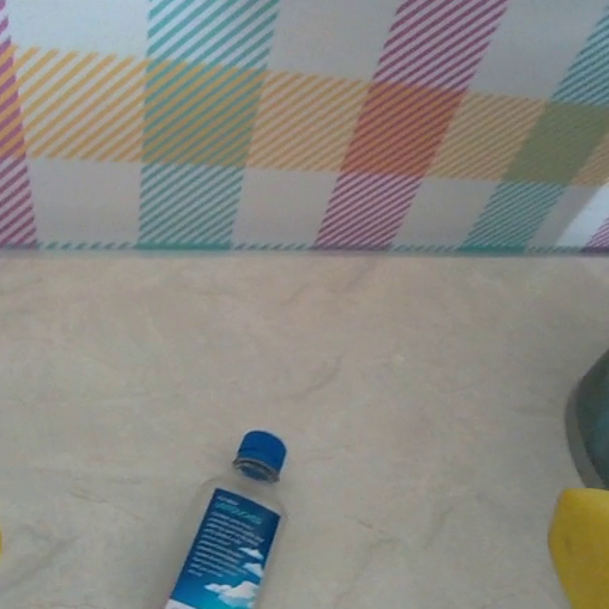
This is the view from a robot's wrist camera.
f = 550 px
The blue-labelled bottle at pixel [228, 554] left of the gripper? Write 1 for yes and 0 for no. 1
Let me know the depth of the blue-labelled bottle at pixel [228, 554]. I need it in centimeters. 28.8 cm
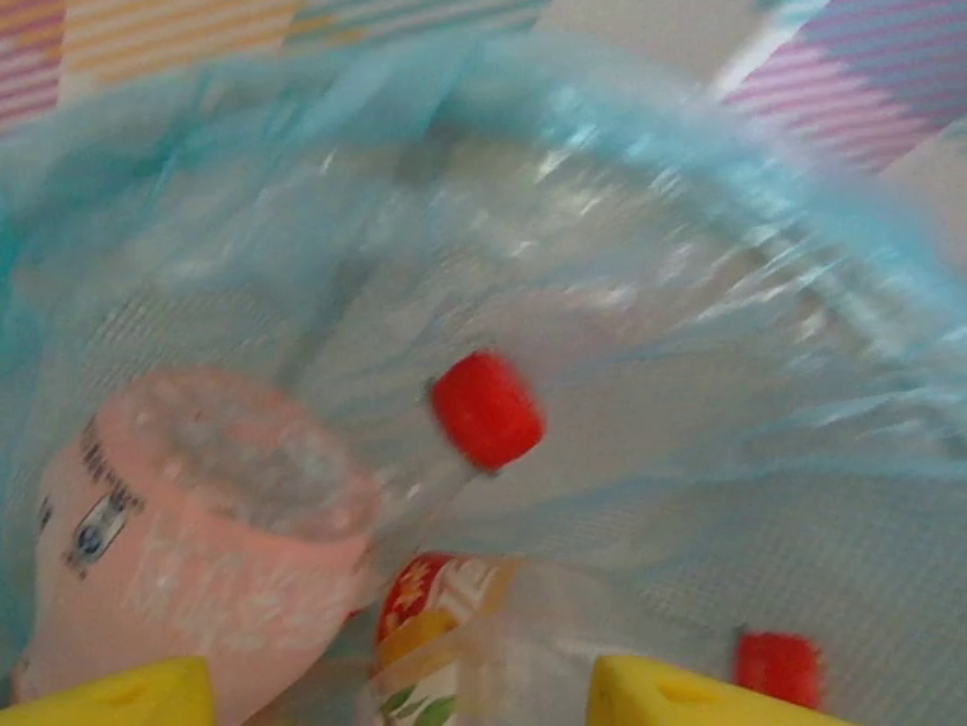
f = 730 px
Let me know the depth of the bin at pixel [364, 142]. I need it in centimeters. 10.8 cm
